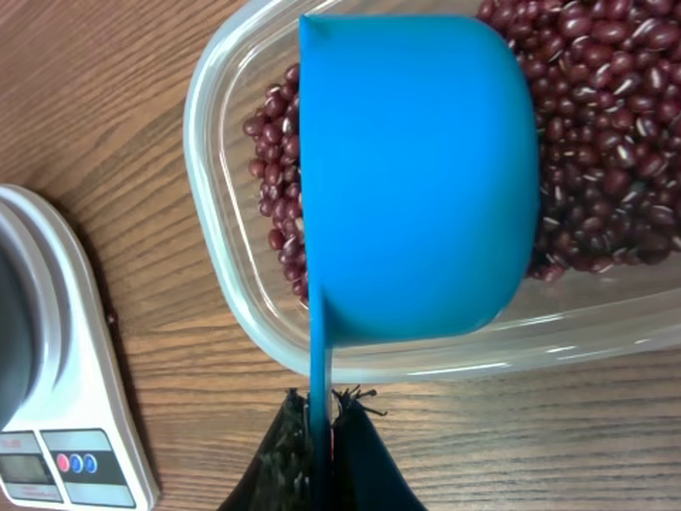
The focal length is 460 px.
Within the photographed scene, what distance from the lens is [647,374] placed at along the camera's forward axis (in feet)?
0.541

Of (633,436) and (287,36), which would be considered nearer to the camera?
(287,36)

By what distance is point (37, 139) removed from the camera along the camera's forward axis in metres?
0.290

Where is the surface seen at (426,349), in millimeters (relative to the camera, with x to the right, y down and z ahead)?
(24, 26, 130)

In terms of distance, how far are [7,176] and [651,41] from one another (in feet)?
1.187

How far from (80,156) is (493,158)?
0.872ft

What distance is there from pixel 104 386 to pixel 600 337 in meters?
0.259

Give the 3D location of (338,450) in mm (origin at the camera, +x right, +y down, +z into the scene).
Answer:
(0, 31, 72)

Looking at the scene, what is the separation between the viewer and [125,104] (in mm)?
254

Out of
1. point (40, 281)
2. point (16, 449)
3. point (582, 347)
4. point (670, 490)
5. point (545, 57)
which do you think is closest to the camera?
point (582, 347)

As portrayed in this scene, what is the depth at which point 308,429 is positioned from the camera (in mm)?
76

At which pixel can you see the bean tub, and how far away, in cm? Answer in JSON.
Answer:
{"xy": [273, 291], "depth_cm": 15.2}

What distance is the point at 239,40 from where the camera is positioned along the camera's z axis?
133mm

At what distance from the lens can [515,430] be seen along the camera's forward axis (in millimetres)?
188

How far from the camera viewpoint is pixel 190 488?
0.901ft

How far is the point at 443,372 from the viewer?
5.04 inches

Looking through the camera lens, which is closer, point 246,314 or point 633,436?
point 246,314

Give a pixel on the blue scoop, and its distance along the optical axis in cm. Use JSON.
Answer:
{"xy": [417, 185], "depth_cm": 9.1}
